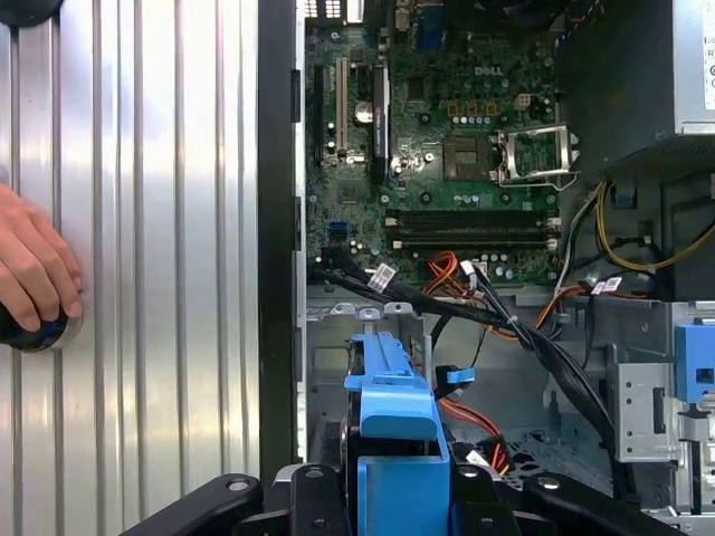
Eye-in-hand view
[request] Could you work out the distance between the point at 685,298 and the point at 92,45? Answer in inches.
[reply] 23.9
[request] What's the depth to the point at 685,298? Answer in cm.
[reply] 39.5
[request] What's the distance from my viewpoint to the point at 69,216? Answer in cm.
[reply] 42.4
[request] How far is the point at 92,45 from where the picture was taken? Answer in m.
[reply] 0.428
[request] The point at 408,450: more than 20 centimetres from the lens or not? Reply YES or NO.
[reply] NO.
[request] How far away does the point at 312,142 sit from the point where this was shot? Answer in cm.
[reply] 41.2
